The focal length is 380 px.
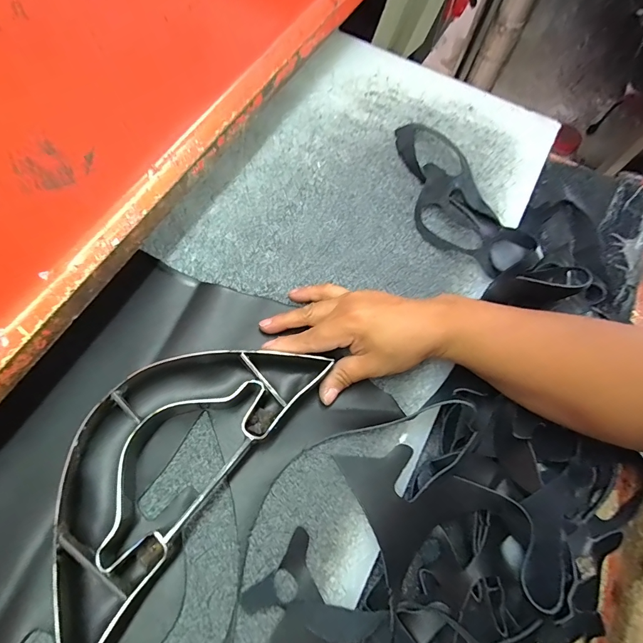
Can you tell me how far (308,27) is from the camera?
0.43 meters

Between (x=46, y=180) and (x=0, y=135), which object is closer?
(x=0, y=135)

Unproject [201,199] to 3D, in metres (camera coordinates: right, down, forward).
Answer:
(-0.131, -0.132, 0.415)

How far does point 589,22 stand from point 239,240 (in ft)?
5.17

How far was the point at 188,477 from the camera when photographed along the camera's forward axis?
0.992 feet

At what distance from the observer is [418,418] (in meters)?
0.34

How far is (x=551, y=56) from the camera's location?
1.47 metres

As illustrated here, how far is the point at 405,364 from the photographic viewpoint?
0.32m

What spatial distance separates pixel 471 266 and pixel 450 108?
23.6 centimetres

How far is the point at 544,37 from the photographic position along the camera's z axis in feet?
4.71

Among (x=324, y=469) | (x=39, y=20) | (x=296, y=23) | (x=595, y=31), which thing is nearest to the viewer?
(x=39, y=20)

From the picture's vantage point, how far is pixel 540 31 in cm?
141.9

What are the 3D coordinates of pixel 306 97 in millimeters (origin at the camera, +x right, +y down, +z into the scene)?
(-20, -283, 493)

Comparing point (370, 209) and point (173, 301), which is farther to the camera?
point (370, 209)

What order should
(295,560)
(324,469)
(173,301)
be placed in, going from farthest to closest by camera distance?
(173,301) > (324,469) > (295,560)

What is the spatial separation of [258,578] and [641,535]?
1.021ft

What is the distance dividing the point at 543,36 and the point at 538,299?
1568 millimetres

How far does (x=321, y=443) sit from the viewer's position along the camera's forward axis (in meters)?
0.32

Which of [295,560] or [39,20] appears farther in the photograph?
[295,560]

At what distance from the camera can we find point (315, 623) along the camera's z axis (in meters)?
0.26

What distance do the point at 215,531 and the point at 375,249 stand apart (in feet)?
0.99

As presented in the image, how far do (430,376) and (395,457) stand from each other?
0.274ft

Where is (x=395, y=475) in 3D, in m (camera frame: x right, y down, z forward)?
(0.061, 0.128, 0.316)
